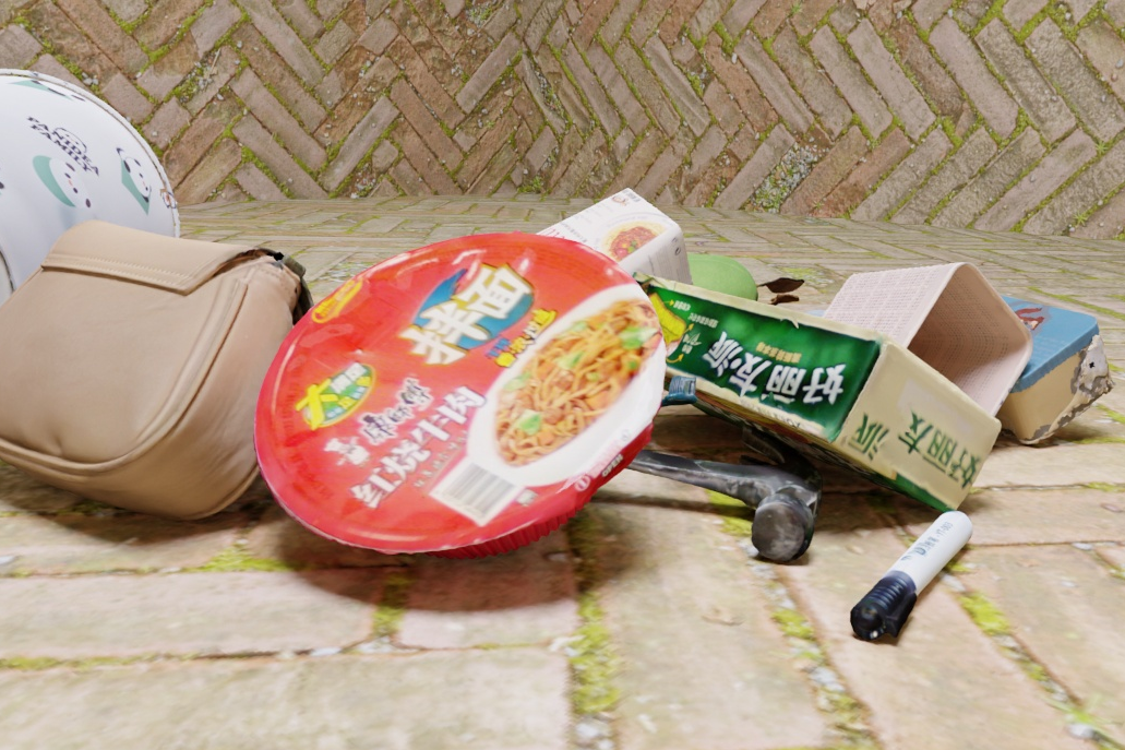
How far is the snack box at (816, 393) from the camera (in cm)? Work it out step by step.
Edges: (636, 277), (1000, 431)
Real span: about 23.7 cm
Apparent span = sqrt((1000 - 636)^2 + (431 - 277)^2) = 395 px
Focal length: about 1000 px
Depth = focal length * real span / apparent span = 1000 * 23.7 / 395 = 60.0 cm
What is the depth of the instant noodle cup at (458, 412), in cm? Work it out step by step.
Edges: (257, 396), (662, 396)
Real span: about 19.4 cm
Apparent span = 662 - 257 = 405 px
Depth = focal length * real span / apparent span = 1000 * 19.4 / 405 = 47.9 cm
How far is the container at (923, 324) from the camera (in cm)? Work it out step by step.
Edges: (847, 279), (1018, 378)
Real span: about 13.2 cm
Apparent span = sqrt((1018 - 847)^2 + (378 - 279)^2) = 198 px
Depth = focal length * real span / apparent span = 1000 * 13.2 / 198 = 66.7 cm
